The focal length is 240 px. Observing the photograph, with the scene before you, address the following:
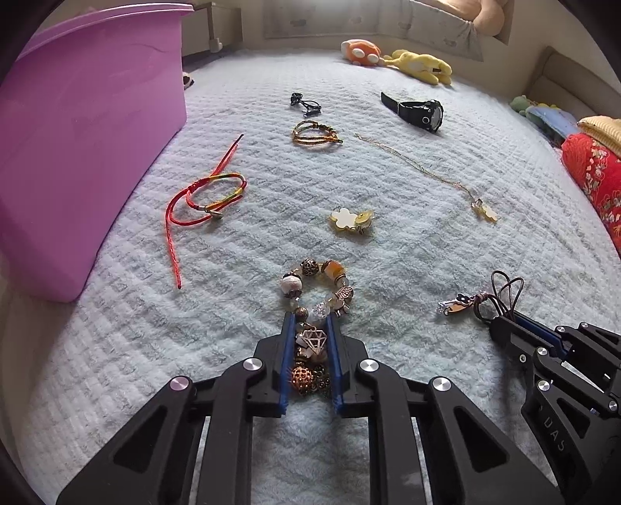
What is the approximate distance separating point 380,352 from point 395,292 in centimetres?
3.7

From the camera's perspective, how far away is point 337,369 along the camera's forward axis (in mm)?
79

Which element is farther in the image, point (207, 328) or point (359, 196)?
point (359, 196)

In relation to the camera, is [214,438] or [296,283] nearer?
[214,438]

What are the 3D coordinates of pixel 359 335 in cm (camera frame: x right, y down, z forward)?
(2.6, 3.9, 11.9)

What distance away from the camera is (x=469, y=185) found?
202mm

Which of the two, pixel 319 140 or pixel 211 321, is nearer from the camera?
pixel 211 321

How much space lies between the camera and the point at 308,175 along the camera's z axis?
0.192 metres

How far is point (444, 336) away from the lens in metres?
0.118

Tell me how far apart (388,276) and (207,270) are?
0.111 m

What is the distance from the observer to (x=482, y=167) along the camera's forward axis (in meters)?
0.227

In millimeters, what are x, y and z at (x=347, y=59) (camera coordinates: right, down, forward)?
(132, -708, 614)

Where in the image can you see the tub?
(78, 155)

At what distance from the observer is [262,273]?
13.9 centimetres

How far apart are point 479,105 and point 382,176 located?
0.682 meters

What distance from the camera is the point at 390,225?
0.163 meters

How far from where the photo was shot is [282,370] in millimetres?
78

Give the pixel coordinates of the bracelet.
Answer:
(316,289)

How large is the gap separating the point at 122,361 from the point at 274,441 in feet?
0.319
